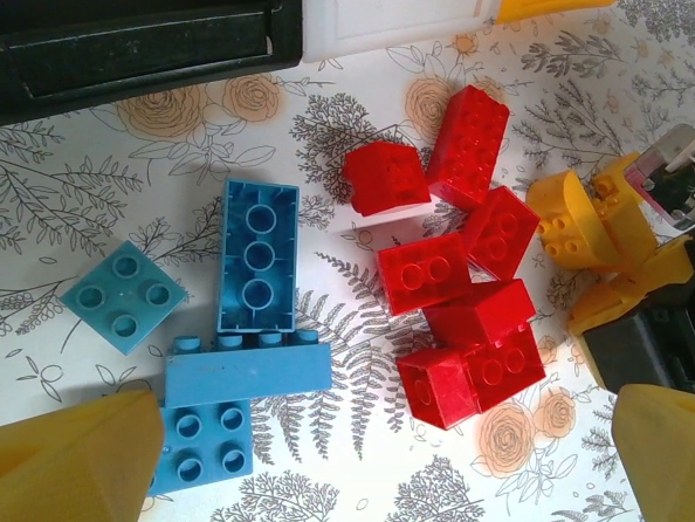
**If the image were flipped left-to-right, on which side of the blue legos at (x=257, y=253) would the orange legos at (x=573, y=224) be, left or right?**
left

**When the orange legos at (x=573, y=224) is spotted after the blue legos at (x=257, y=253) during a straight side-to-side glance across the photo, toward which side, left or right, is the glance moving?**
right

